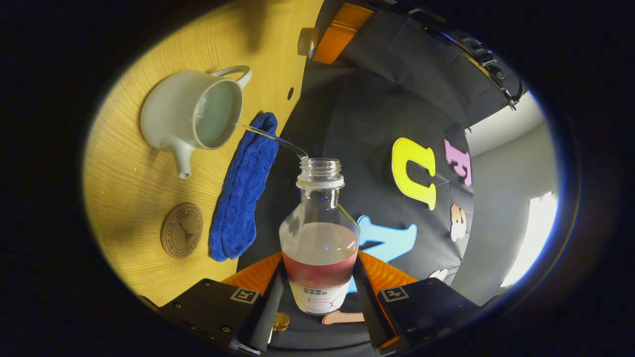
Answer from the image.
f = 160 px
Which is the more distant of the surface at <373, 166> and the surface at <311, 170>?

the surface at <373, 166>

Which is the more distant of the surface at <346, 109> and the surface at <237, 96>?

the surface at <346, 109>

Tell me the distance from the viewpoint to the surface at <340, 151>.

~0.586m

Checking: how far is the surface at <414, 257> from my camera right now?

~0.517m

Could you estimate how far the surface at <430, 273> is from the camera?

~0.510m

